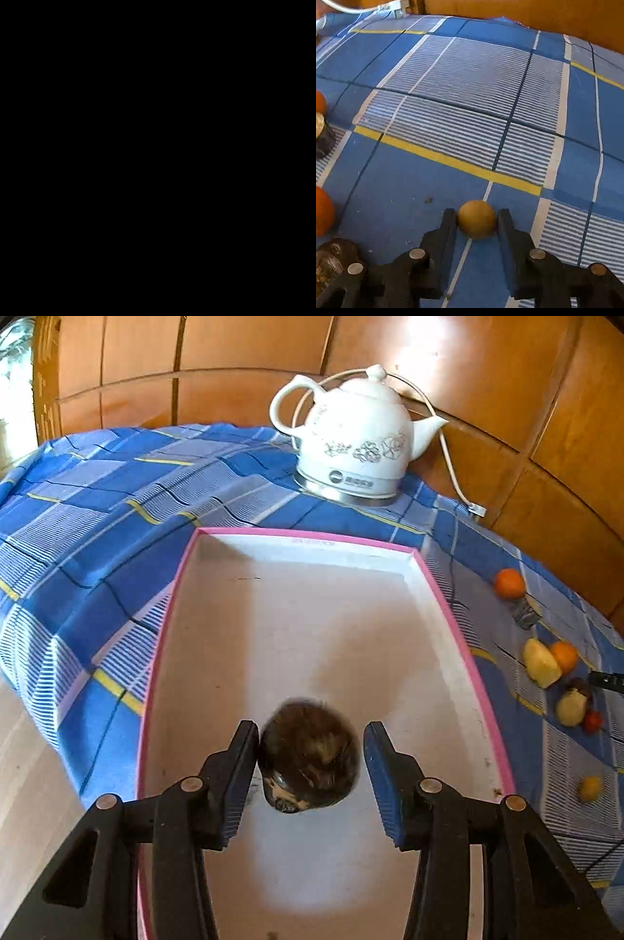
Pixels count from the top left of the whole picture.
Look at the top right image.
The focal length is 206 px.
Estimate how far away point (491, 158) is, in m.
0.14
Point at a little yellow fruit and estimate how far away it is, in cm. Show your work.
Position in the image: (476, 219)
Edge pixels: (476, 199), (476, 239)
Apparent size = 239 − 199 = 40 px
True size ≈ 2.4 cm
Depth = focal length × true size / apparent size = 206 × 2.4 / 40 = 12.4 cm
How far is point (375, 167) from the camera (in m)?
0.14
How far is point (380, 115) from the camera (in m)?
0.16
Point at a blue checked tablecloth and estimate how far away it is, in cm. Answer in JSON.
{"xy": [547, 93], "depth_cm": 17.3}
